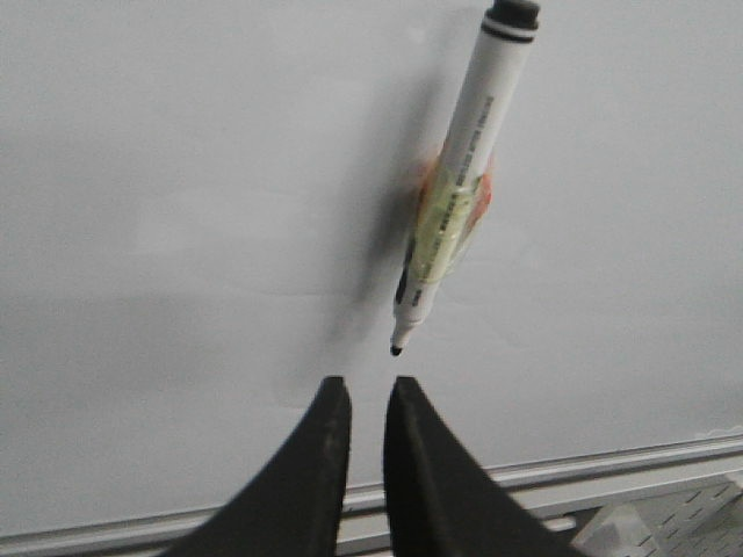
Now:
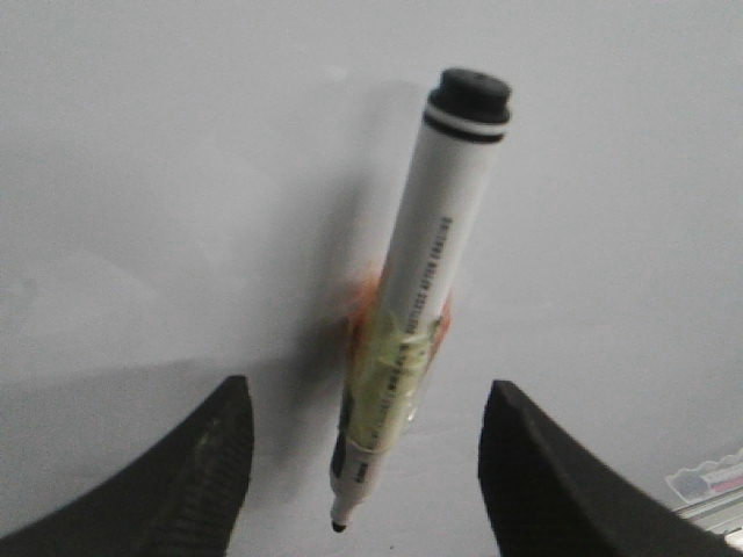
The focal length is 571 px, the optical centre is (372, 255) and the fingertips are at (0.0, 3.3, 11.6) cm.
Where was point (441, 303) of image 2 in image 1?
[483, 164]
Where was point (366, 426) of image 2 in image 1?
[423, 260]
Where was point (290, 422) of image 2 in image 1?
[368, 269]
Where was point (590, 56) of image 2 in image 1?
out of view
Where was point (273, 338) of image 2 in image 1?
[361, 200]
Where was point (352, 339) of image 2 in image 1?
[418, 199]
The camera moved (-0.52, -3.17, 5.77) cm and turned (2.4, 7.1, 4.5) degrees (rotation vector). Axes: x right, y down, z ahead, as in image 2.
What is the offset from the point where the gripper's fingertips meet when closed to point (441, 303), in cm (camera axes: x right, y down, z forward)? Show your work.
Match in image 1: (483, 164)
Lens distortion: small
Corrected for the turn = (483, 164) rotated by (-2.4, -7.1, -4.5) degrees = (404, 184)
Disparity in y = 184 - 303 = -119 px
Pixels from centre = 184 - 255 = -71 px
Depth = (focal length × move down - pixels from centre × move ahead) / disparity = (571 × (-3.17) - (-71) × 5.77) / (-119) = (-1810.07 - (-409.67)) / (-119) = -1400.4 / (-119) = 11.8 cm
Right of the camera = (x - centre x) × depth / focal length = (441 - 372) × 11.8 / 571 = 1.4 cm
Down from the camera = (y - centre y) × depth / focal length = (303 - 255) × 11.8 / 571 = 1.0 cm
Offset = (right, down, depth) - fingertips = (1.4, 1.0, 11.8) - (0.0, 3.3, 11.6) = (1.4, -2.3, 0.2) cm
Would closing now pinch that exact spot? no
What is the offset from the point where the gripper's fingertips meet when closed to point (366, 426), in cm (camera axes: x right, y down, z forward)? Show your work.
Match in image 1: (423, 260)
Lens distortion: small
Corrected for the turn = (423, 260) rotated by (-2.4, -7.1, -4.5) degrees = (353, 283)
Disparity in y = 283 - 426 = -143 px
Pixels from centre = 283 - 255 = 28 px
Depth = (focal length × move down - pixels from centre × move ahead) / disparity = (571 × (-3.17) - 28 × 5.77) / (-143) = (-1810.07 - 161.56) / (-143) = -1971.63 / (-143) = 13.8 cm
Right of the camera = (x - centre x) × depth / focal length = (366 - 372) × 13.8 / 571 = -0.1 cm
Down from the camera = (y - centre y) × depth / focal length = (426 - 255) × 13.8 / 571 = 4.1 cm
Offset = (right, down, depth) - fingertips = (-0.1, 4.1, 13.8) - (0.0, 3.3, 11.6) = (-0.1, 0.8, 2.2) cm
Would closing now pinch that exact spot? no
